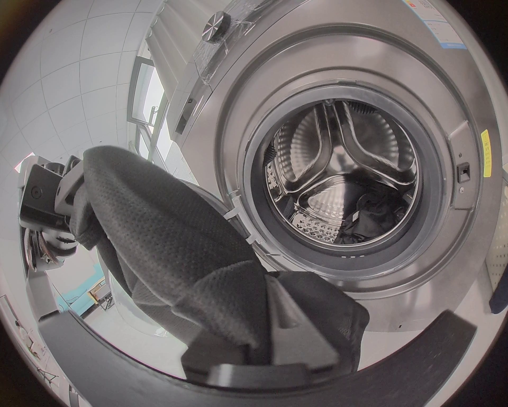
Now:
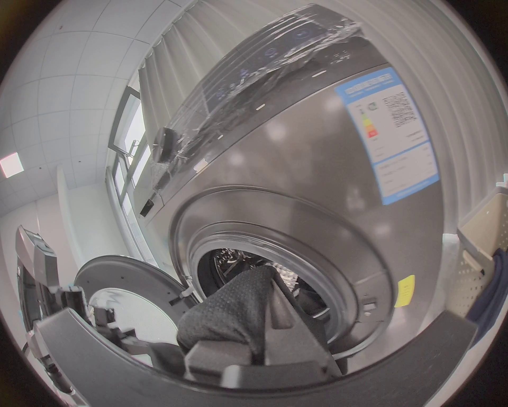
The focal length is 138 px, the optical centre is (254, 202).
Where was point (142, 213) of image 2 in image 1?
[179, 128]
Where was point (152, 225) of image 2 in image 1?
[191, 135]
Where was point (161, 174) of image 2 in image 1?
[212, 54]
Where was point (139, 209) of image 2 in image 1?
[174, 126]
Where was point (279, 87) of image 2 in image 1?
out of view
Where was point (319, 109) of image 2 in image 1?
out of view
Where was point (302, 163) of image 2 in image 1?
out of view
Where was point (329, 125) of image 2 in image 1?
out of view
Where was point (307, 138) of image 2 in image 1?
out of view
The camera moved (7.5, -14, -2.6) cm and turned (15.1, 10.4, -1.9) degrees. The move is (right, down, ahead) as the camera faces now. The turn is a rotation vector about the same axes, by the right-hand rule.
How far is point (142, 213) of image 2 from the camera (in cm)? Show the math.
Match in image 1: (179, 128)
Lens distortion: too large to triangulate
Depth by eye ≈ 30.9 cm
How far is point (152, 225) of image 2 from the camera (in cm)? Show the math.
Match in image 1: (191, 135)
Lens distortion: too large to triangulate
Depth by eye ≈ 30.5 cm
